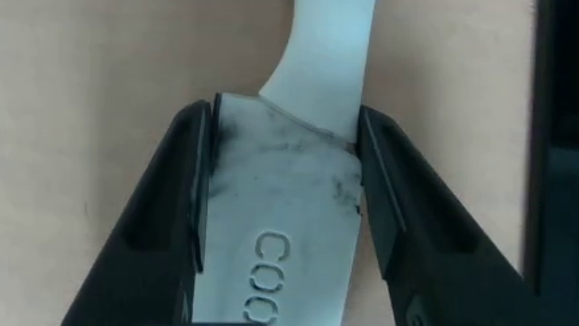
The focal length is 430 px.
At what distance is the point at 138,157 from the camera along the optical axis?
143 mm

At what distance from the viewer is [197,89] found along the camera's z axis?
14.0 cm

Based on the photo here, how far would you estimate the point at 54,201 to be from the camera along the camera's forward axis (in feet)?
0.466

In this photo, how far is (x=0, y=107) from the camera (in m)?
0.138

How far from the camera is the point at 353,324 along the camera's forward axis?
14.6 centimetres

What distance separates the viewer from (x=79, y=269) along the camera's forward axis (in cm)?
14.5

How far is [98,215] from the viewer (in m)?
0.143

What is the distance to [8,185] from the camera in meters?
0.141
